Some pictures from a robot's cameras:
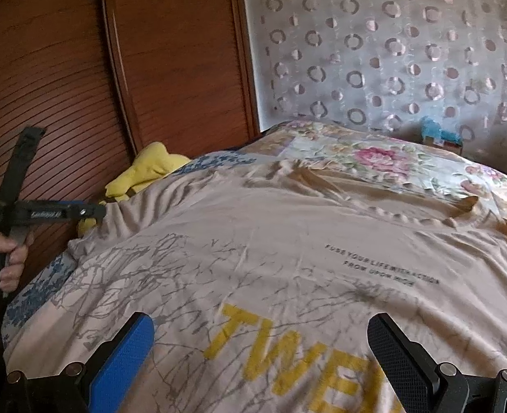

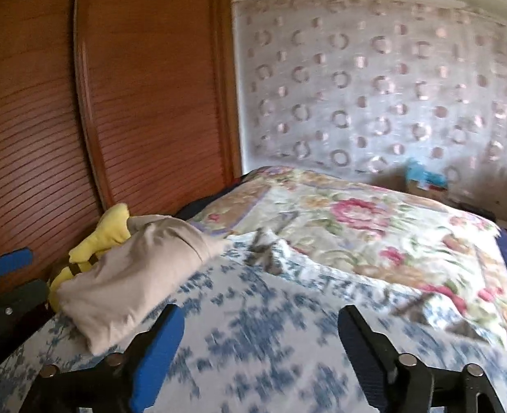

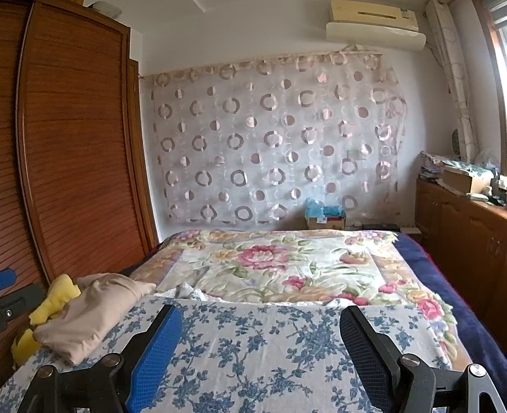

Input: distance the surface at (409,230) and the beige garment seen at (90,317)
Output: 2198 millimetres.
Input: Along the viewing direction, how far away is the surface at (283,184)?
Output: 2088 millimetres.
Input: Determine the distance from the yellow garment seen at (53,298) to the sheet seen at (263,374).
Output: 582 millimetres.
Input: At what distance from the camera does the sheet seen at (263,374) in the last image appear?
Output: 285 millimetres.
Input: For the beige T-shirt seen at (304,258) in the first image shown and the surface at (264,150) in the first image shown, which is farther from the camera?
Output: The surface at (264,150) in the first image shown.
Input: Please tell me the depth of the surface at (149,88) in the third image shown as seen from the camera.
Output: 2047 millimetres.
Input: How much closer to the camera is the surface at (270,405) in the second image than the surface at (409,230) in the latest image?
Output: 1670 millimetres.
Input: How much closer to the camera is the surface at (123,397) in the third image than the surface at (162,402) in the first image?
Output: 80 millimetres.
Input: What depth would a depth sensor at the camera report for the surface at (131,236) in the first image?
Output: 316 millimetres.
